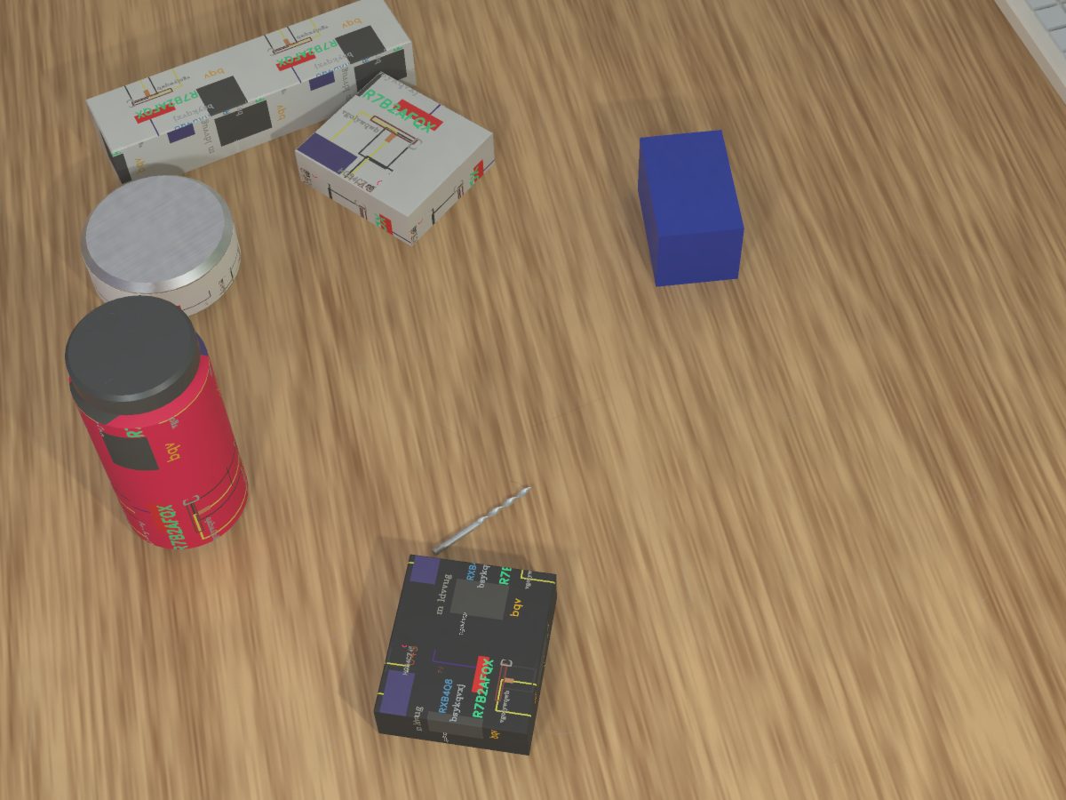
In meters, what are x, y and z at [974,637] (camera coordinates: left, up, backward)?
(-0.217, -0.117, -0.832)

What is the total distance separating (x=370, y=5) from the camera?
1.03 m

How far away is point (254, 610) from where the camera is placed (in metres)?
0.85

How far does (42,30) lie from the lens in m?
1.08

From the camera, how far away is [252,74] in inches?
39.53

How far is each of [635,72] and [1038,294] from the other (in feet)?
0.92

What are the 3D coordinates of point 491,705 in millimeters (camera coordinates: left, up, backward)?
(19, -142, -788)

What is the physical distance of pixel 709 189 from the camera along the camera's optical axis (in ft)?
3.08

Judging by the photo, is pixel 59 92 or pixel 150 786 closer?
pixel 150 786

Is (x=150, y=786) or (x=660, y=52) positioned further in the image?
(x=660, y=52)

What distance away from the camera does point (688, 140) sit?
3.145 feet

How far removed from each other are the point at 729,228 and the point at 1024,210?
0.617 feet

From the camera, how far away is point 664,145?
3.139 feet

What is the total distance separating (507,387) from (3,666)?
11.65 inches

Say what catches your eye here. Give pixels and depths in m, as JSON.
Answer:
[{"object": "box", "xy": [467, 654], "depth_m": 0.803}, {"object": "can", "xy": [163, 243], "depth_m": 0.938}]

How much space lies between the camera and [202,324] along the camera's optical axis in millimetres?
950

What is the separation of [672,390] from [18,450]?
352 millimetres

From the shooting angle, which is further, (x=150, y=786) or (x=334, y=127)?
(x=334, y=127)
